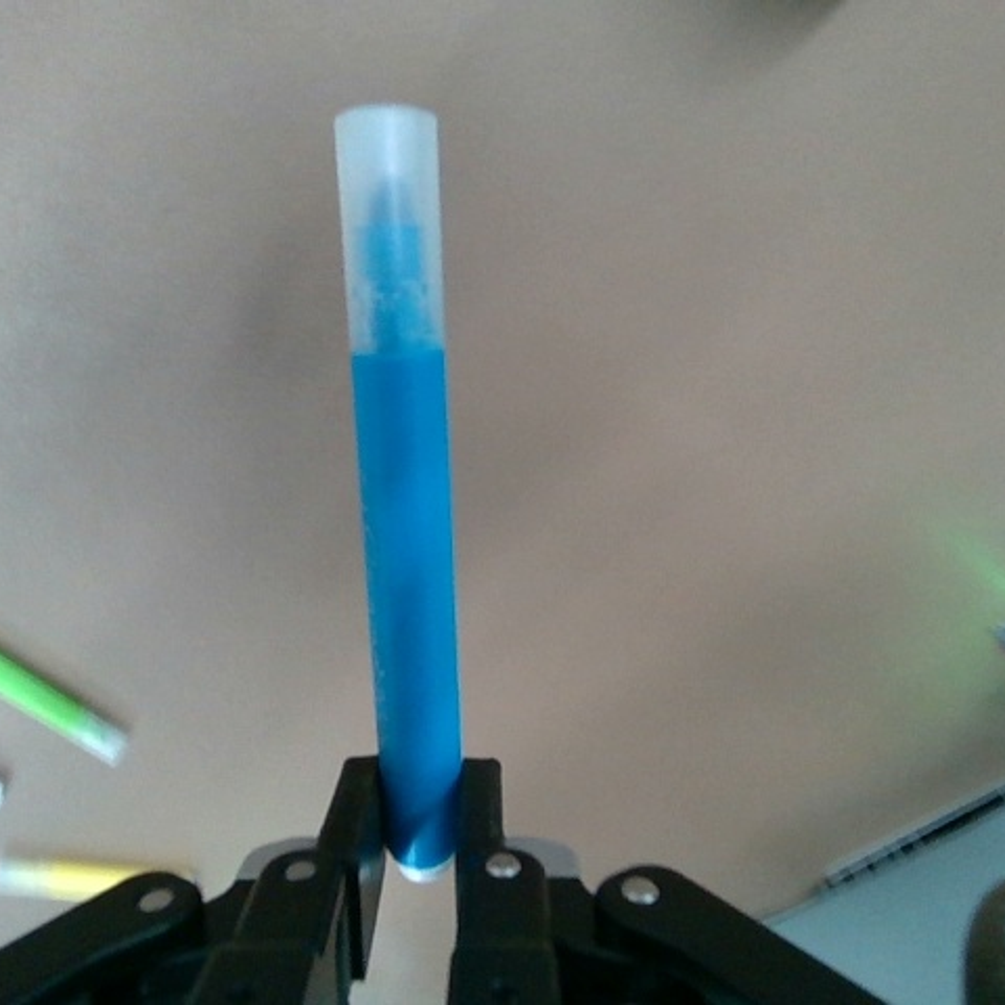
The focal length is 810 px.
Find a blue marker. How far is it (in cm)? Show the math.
Position in the image: (405, 484)
Endpoints: (385, 107), (418, 879)
Size in pixels = √((418 - 385)² + (879 - 107)²) = 773 px
True size ≈ 12.9 cm
Distance from the camera = focal length × true size / size in pixels = 810 × 12.9 / 773 = 13.5 cm
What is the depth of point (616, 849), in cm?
64.1
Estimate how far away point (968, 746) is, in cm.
60.7
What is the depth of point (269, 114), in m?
0.283
